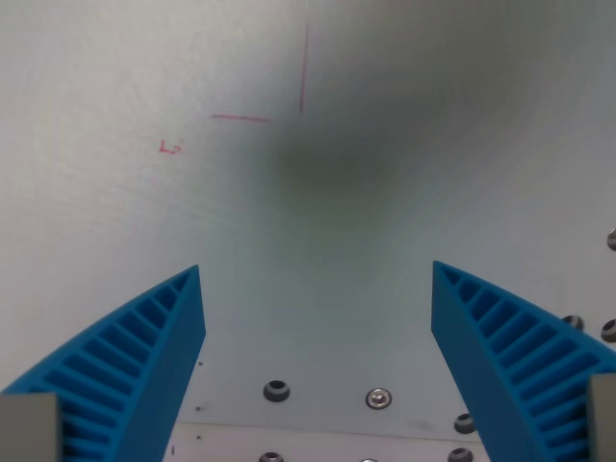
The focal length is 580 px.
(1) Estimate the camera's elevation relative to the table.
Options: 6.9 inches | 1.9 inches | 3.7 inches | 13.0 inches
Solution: 13.0 inches
